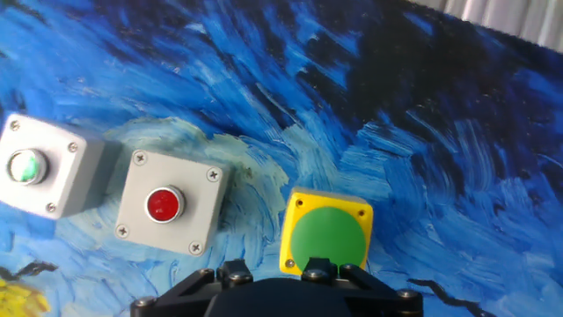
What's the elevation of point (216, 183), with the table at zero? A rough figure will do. 8 cm
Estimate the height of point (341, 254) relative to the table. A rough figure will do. 8 cm
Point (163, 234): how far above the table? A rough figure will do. 8 cm
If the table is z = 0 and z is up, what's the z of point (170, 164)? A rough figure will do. 8 cm
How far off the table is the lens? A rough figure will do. 40 cm
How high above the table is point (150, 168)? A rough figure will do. 8 cm
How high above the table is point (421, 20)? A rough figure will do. 0 cm
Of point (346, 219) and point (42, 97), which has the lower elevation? point (42, 97)
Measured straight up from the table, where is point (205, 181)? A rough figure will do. 8 cm
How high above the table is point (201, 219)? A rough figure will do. 8 cm
